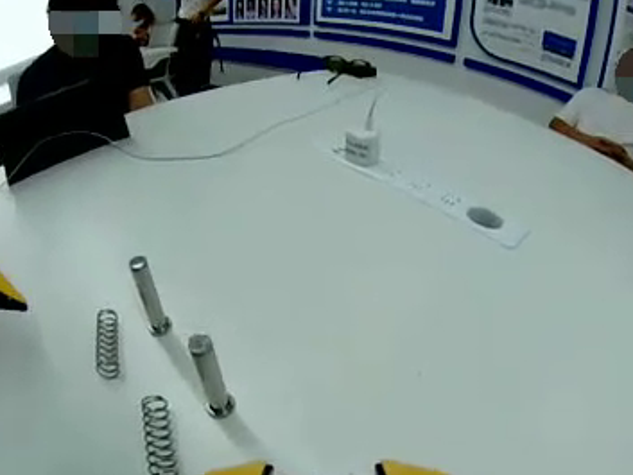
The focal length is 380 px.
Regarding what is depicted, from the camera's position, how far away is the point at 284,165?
1.487 ft

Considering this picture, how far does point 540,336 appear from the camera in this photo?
0.240 metres

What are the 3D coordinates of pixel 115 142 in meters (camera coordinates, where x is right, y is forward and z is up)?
(-0.333, 0.556, 0.168)

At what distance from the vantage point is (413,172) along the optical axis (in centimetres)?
45.5

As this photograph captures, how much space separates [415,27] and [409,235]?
2.233 metres

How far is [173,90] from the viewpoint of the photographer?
2.148 meters

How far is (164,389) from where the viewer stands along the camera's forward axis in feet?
0.657

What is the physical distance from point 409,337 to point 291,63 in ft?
10.562

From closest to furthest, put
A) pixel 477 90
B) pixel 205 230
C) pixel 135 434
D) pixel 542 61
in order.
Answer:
pixel 135 434 < pixel 205 230 < pixel 542 61 < pixel 477 90

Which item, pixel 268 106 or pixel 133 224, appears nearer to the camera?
pixel 133 224

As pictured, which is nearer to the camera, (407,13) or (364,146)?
(364,146)

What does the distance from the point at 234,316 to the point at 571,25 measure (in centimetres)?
206.8

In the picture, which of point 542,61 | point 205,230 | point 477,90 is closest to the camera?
point 205,230

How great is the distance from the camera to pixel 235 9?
3.232 metres

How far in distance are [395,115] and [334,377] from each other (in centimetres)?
55.9

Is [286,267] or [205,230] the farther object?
[205,230]

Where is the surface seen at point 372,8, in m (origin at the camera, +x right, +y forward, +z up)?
(0.357, 2.203, 1.568)

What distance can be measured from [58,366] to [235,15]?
390.4 centimetres

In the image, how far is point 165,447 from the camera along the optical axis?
0.168 m

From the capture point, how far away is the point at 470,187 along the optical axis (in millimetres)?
434

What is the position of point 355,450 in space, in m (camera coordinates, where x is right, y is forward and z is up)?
(0.020, 0.174, -0.111)

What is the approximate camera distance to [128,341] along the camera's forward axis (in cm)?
22.8

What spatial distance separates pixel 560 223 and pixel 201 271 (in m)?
0.395
